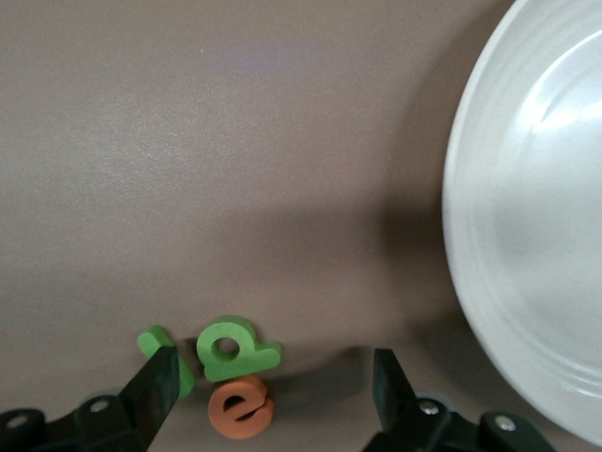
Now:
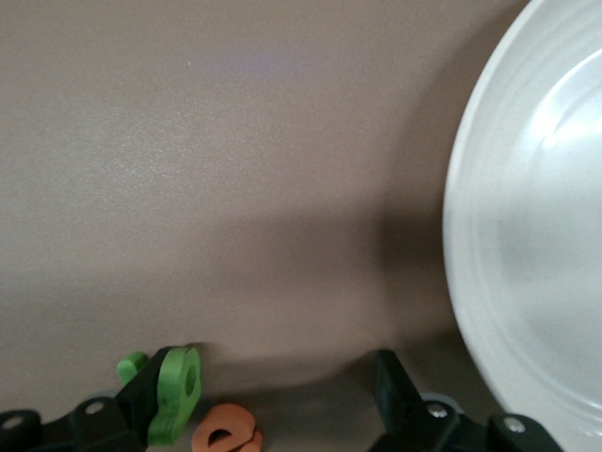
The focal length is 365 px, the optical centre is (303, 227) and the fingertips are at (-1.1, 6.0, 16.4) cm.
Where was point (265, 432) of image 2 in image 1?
[276, 400]
